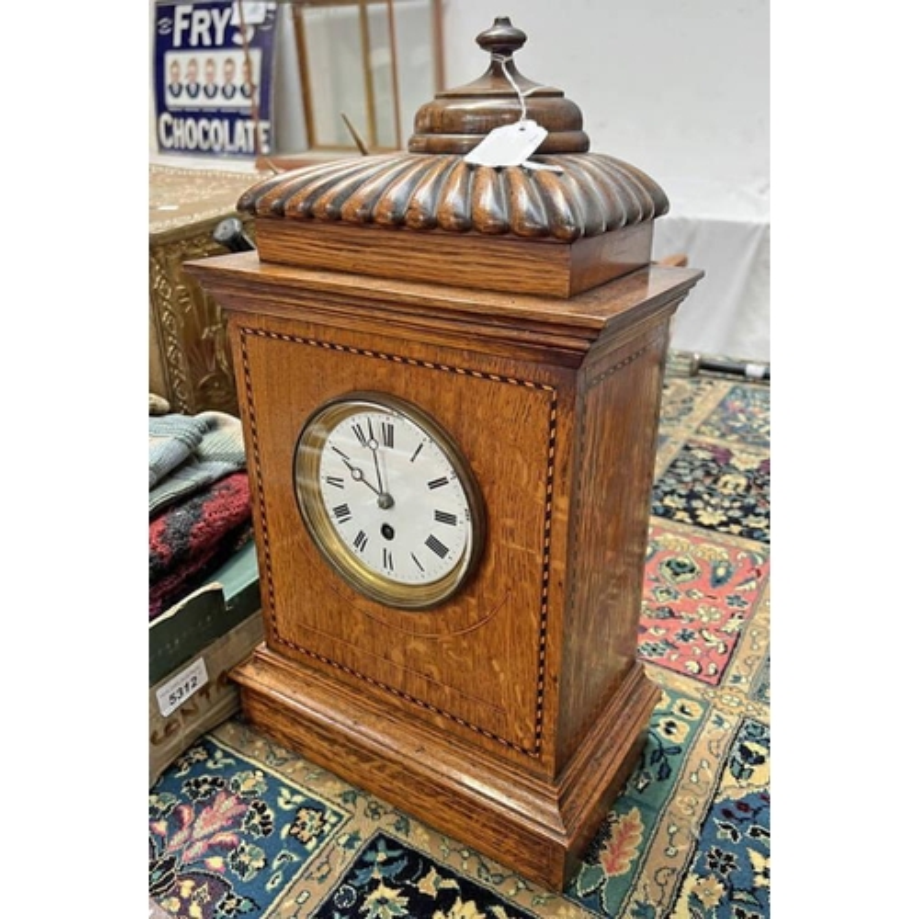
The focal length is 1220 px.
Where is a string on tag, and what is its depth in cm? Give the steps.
Position in the image: (515, 85)
Endpoints: (500, 56), (524, 120)
Size in pixels = √((524 − 500)² + (120 − 56)²) = 68 px
Actual size ≈ 3.4 cm
Distance from the camera = focal length × actual size / size in pixels = 1220 × 3.4 / 68 = 61.0 cm
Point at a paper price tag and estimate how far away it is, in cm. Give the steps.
Position in the image: (508, 144)
Endpoints: (465, 160), (546, 131)
Size in pixels = √((546 − 465)² + (160 − 131)²) = 86 px
Actual size ≈ 4.1 cm
Distance from the camera = focal length × actual size / size in pixels = 1220 × 4.1 / 86 = 58.2 cm
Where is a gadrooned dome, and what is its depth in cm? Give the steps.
Position in the image: (473, 186)
Endpoints: (241, 197), (646, 175)
Size in pixels = √((646 − 241)² + (197 − 175)²) = 406 px
Actual size ≈ 19.5 cm
Distance from the camera = focal length × actual size / size in pixels = 1220 × 19.5 / 406 = 58.6 cm
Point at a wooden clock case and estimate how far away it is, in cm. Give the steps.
Position in the image: (526, 425)
Endpoints: (482, 35), (482, 851)
Size in pixels = 851 − 35 = 816 px
Actual size ≈ 41.5 cm
Distance from the camera = focal length × actual size / size in pixels = 1220 × 41.5 / 816 = 62.0 cm
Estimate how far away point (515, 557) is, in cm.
61.1
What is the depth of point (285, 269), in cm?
62.8
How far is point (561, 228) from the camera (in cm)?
53.9
